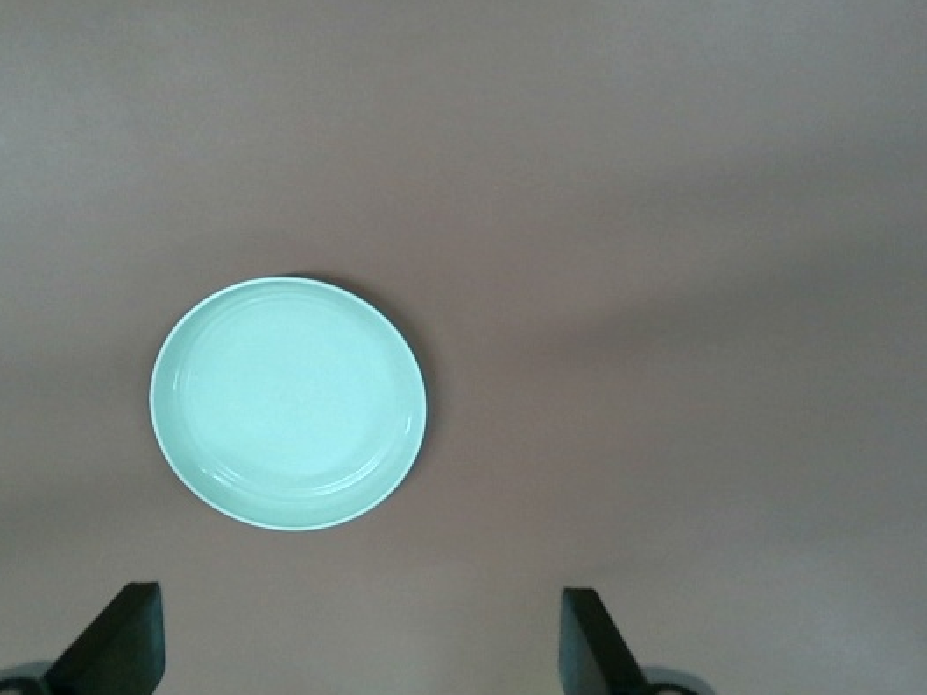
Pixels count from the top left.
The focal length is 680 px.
Prompt: Estimate depth: the blue plate at (x=290, y=410). Say it as you would aloud.
Response: fifty-one centimetres

Prompt: How wide is the blue plate at (x=290, y=410) from the gripper's point of view? Say it as you would aloud.
Response: twenty centimetres

